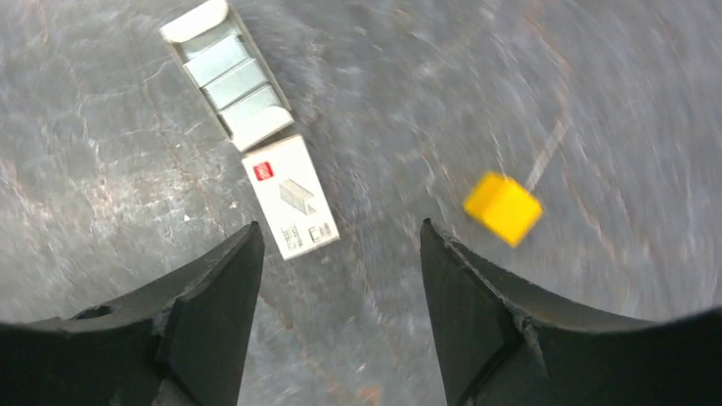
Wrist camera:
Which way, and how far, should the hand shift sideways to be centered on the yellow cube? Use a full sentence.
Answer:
Compared with the fingertips, the yellow cube sits off to the side by 8.1 cm right.
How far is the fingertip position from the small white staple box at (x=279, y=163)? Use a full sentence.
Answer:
The small white staple box lies roughly 6.4 cm from the fingertips.
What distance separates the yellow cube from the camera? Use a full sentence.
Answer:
The z-distance from the camera to the yellow cube is 21.5 cm.
